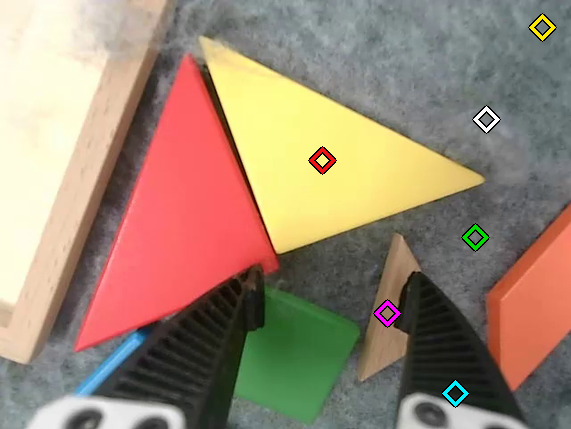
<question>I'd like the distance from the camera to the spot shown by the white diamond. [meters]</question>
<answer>0.118 m</answer>
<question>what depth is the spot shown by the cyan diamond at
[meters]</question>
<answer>0.080 m</answer>
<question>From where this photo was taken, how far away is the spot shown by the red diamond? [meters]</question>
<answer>0.123 m</answer>
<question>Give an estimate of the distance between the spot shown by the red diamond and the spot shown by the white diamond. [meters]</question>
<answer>0.049 m</answer>
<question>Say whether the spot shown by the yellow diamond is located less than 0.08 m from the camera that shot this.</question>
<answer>no</answer>
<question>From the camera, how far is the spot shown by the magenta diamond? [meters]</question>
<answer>0.129 m</answer>
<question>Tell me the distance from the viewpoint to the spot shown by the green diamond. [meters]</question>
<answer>0.138 m</answer>
